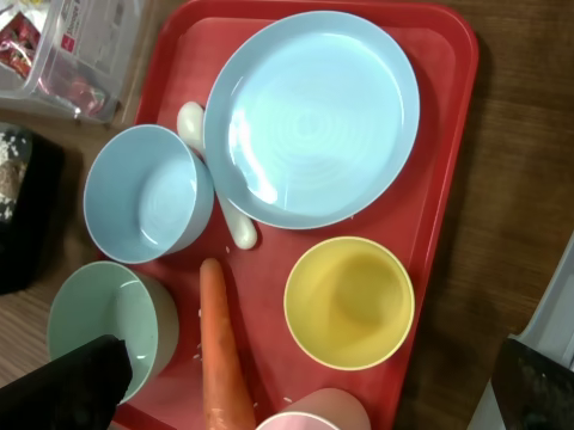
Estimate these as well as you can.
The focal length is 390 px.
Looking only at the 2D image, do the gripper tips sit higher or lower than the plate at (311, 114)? lower
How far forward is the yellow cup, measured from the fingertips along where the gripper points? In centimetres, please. around 16.3cm
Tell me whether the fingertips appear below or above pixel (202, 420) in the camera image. above
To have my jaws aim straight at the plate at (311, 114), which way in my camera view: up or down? up
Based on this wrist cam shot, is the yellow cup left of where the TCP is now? no
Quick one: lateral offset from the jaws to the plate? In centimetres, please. right 0.2cm
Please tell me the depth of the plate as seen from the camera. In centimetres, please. around 33.2cm
